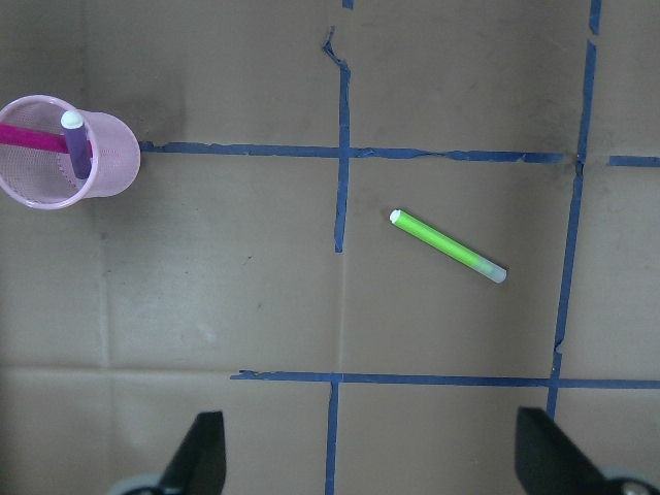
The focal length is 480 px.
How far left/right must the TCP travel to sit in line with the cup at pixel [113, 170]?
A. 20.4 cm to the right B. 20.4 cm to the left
B

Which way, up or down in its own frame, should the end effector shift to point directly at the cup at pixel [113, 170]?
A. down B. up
B

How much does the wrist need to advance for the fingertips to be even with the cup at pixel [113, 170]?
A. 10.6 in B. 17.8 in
A

